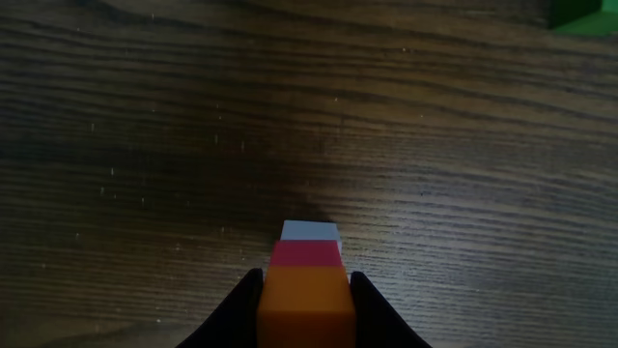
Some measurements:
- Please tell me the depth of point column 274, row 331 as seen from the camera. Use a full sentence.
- From where the picture was taken, point column 274, row 331 is about 0.078 meters away.
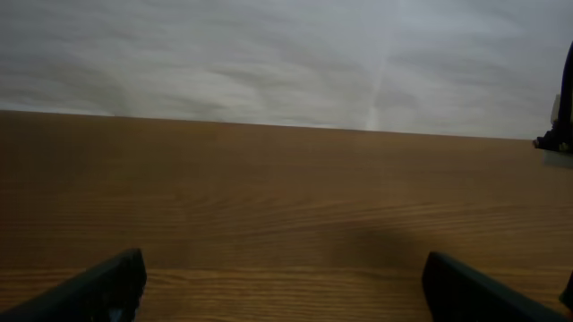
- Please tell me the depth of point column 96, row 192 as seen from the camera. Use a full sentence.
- From where the picture was taken, point column 96, row 192 is about 0.392 meters away.
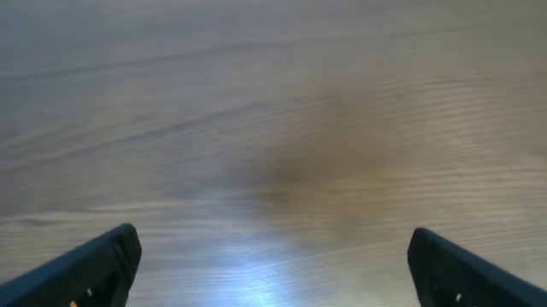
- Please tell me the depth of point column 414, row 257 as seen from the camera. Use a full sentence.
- From where the picture was taken, point column 414, row 257 is about 0.095 meters away.
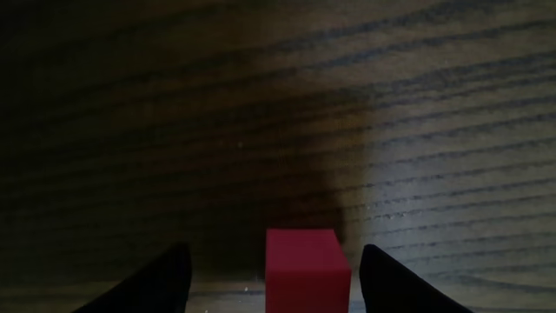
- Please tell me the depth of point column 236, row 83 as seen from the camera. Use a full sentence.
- From where the picture was taken, point column 236, row 83 is about 0.096 meters away.
